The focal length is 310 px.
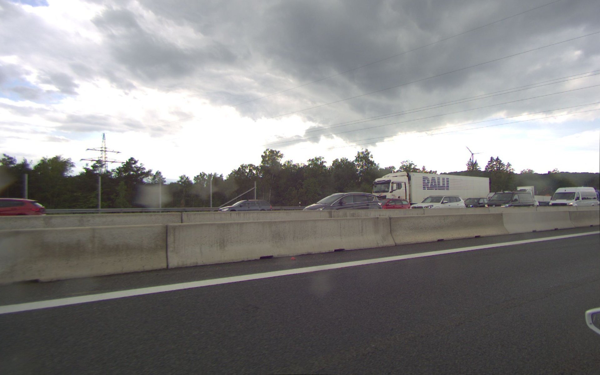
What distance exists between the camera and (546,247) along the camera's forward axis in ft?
27.8

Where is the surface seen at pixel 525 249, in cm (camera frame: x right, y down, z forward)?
(602, 154, 829)

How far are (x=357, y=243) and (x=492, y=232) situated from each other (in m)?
6.50

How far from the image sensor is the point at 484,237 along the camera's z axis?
413 inches

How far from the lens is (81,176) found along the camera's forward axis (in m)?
53.2

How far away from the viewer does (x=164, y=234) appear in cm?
593

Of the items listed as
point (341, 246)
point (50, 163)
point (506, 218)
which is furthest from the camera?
point (50, 163)

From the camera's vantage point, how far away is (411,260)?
23.4 feet

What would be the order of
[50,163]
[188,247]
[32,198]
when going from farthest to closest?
[50,163] → [32,198] → [188,247]

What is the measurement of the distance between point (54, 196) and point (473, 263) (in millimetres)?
66836

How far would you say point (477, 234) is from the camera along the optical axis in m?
10.9

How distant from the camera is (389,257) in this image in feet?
23.0

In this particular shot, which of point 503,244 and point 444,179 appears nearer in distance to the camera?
point 503,244

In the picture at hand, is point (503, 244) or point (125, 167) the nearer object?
point (503, 244)

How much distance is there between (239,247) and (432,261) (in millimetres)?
4353

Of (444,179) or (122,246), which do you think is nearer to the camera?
(122,246)

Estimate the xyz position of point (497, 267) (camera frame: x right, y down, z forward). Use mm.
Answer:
(3949, 1516, 6207)

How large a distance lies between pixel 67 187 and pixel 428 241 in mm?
67301

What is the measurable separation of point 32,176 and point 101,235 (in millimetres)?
60463

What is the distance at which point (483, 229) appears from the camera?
11129 mm

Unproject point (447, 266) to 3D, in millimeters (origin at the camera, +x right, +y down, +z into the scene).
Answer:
(2979, 1513, 6318)

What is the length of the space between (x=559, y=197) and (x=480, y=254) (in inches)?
1227

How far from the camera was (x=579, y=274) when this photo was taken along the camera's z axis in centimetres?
574
